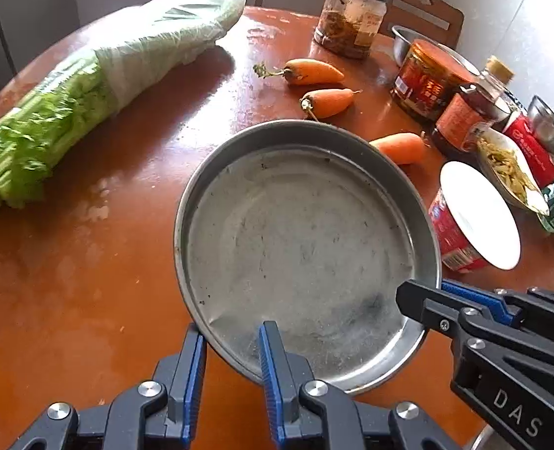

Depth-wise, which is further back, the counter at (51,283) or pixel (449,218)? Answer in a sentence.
Between pixel (449,218) and the counter at (51,283), the one that lies farther from the camera is pixel (449,218).
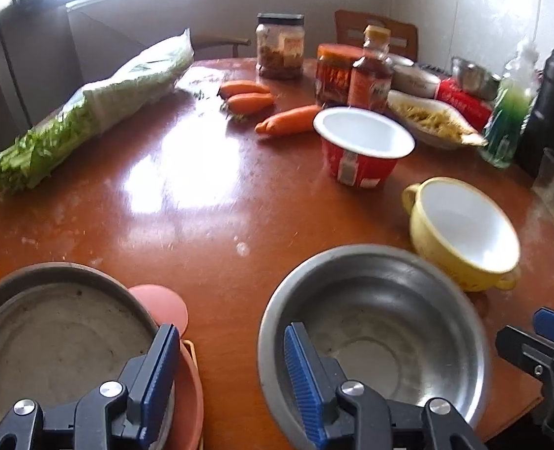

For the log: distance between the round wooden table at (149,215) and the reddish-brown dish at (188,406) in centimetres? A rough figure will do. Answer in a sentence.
A string stretched from the round wooden table at (149,215) to the reddish-brown dish at (188,406) would measure 19 cm.
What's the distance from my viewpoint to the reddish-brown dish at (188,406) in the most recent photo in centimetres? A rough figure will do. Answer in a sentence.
The distance between the lens and the reddish-brown dish at (188,406) in the most recent photo is 13 cm.
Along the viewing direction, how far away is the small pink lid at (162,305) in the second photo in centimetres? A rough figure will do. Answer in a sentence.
From where the picture was taken, the small pink lid at (162,305) in the second photo is about 17 cm away.
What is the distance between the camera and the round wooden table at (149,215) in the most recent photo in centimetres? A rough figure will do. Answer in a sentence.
The camera's distance to the round wooden table at (149,215) in the most recent photo comes out to 27 cm.
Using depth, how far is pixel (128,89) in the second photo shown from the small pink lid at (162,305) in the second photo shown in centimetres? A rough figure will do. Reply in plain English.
Straight-line distance, pixel (128,89) in the second photo shown to the small pink lid at (162,305) in the second photo shown: 35 cm.
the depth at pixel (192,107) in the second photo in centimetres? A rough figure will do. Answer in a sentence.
From where the picture was taken, pixel (192,107) in the second photo is about 45 cm away.
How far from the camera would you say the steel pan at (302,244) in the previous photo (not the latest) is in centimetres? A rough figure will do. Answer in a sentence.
From where the picture was taken, the steel pan at (302,244) in the previous photo (not the latest) is about 16 cm away.
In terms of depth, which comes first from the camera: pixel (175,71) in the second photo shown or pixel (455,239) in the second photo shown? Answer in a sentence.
In the comparison between pixel (175,71) in the second photo shown and pixel (455,239) in the second photo shown, the closer to the camera is pixel (455,239) in the second photo shown.
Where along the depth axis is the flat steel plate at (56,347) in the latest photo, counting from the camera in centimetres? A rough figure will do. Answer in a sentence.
The flat steel plate at (56,347) in the latest photo appears at a camera distance of 13 cm.
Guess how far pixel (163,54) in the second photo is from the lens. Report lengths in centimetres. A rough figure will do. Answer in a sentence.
The camera sees pixel (163,54) in the second photo at a depth of 46 cm.
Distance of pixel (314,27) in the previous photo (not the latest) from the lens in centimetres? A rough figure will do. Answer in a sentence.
The range from the camera to pixel (314,27) in the previous photo (not the latest) is 49 cm.
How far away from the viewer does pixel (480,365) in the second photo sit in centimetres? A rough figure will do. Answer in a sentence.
Pixel (480,365) in the second photo lies at roughly 14 cm from the camera.
